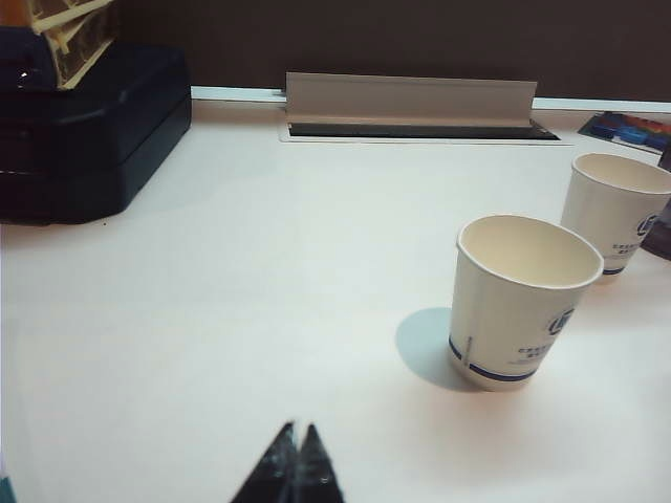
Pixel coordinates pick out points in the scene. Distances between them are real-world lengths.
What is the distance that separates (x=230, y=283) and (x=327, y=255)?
8.4 cm

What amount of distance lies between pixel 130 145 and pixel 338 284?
22.2 cm

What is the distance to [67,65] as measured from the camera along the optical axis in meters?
0.406

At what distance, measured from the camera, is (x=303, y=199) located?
465mm

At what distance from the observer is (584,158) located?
1.241 feet

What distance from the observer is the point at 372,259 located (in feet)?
1.272

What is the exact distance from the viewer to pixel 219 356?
0.289 m

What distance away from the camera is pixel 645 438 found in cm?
26.3

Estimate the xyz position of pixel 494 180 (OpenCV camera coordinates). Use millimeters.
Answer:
(168, -81, 535)

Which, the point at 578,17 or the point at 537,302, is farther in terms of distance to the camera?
the point at 578,17

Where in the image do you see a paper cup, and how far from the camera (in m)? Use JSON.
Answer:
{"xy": [518, 298], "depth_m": 0.234}

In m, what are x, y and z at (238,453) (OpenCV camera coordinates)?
(-0.053, 0.100, 0.237)

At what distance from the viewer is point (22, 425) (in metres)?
0.241

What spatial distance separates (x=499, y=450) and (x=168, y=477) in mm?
166

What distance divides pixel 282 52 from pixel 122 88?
0.303m

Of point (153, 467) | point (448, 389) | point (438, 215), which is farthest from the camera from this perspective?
point (438, 215)

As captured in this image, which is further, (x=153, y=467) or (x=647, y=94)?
(x=647, y=94)

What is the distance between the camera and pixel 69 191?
0.379 m
